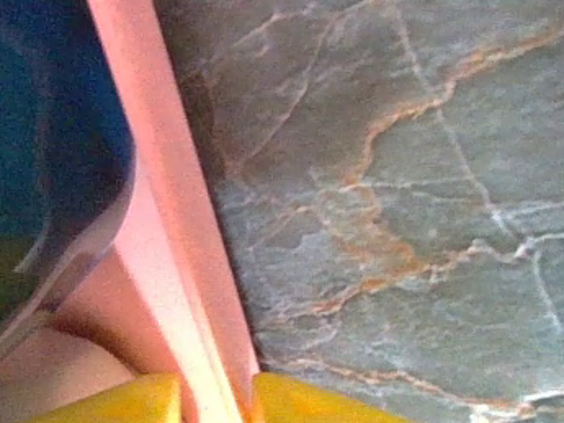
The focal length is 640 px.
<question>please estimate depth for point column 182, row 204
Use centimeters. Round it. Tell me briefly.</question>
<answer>I'd say 8 centimeters.</answer>
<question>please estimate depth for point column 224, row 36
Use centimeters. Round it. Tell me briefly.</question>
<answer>I'd say 8 centimeters.</answer>
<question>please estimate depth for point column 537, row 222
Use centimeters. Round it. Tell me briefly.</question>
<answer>I'd say 7 centimeters.</answer>
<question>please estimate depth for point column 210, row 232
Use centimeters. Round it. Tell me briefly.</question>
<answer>I'd say 8 centimeters.</answer>
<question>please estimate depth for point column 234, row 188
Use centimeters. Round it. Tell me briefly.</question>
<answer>I'd say 9 centimeters.</answer>
